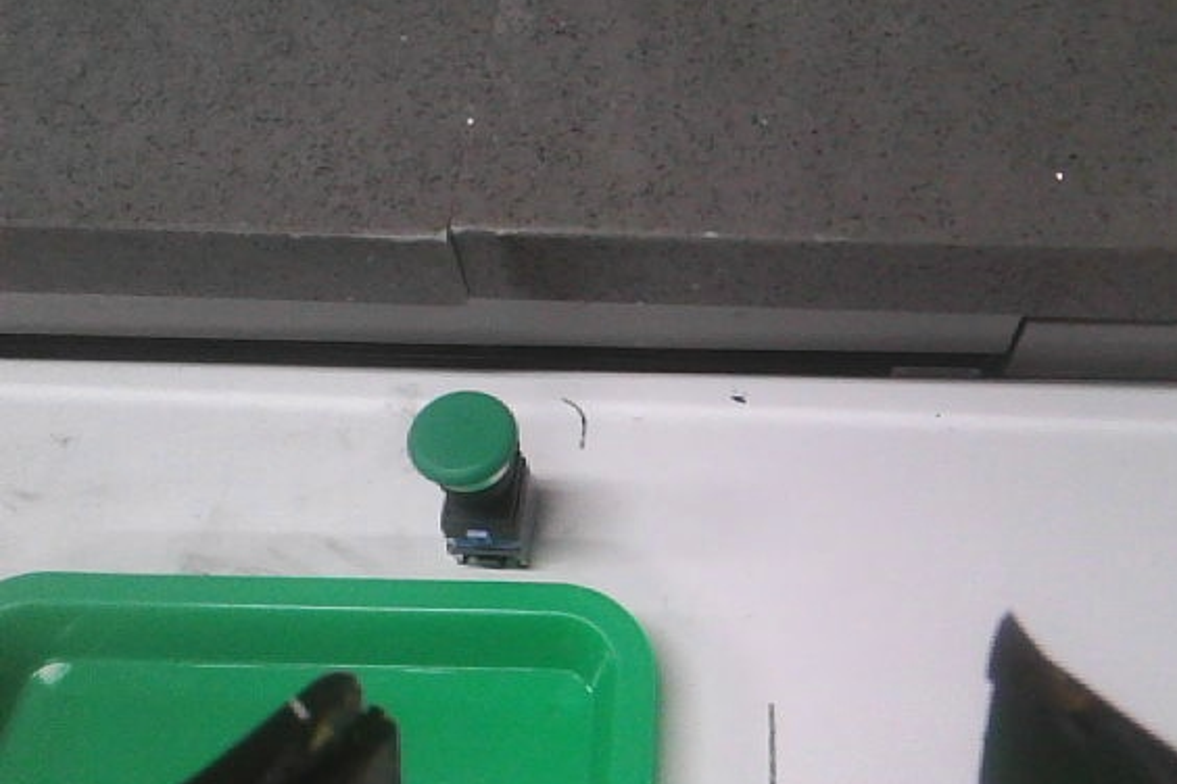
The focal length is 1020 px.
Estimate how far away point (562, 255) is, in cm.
38.6
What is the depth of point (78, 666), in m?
0.39
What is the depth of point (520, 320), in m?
0.44
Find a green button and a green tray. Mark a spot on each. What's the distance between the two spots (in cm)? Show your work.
Green button: at (462, 436), depth ≈ 35.2 cm
Green tray: at (516, 687), depth ≈ 38.2 cm
Gap across the image ≈ 9.3 cm
Depth gap = 38.2 − 35.2 = 3.0 cm
Distance = √(gap across the image² + depth gap²) = √(9.3² + 3.0²) = 9.8 cm
